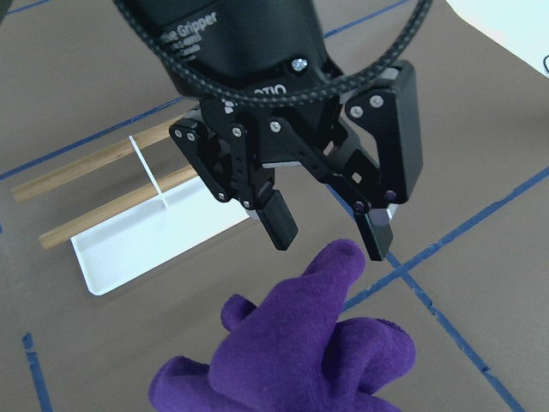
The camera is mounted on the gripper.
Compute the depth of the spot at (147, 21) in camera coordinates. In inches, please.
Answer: The range from the camera to the spot at (147, 21) is 6.5 inches.
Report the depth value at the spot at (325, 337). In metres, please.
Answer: Seen from the camera, the spot at (325, 337) lies at a depth of 0.152 metres.
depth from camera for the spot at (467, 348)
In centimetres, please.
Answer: The spot at (467, 348) appears at a camera distance of 41.5 centimetres.
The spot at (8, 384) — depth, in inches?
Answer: From where the picture was taken, the spot at (8, 384) is about 16.3 inches away.
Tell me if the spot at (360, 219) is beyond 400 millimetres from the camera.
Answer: nope
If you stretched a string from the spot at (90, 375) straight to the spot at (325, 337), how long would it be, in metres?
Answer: The distance from the spot at (90, 375) to the spot at (325, 337) is 0.363 metres.
